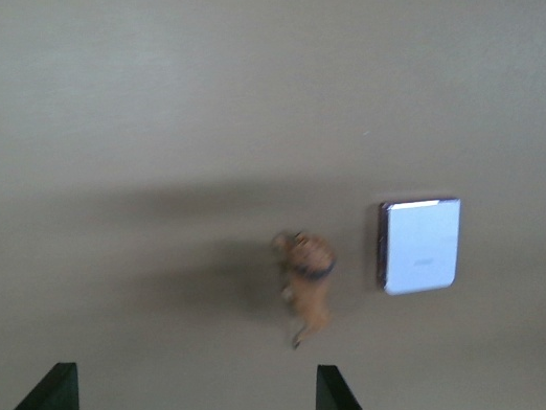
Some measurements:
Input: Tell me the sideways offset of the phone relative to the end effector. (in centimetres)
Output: For the phone: 19.2 cm to the right.
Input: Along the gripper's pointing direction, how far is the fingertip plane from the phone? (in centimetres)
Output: Roughly 21.5 cm.
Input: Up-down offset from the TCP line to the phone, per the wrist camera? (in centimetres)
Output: Should be 3.3 cm up.
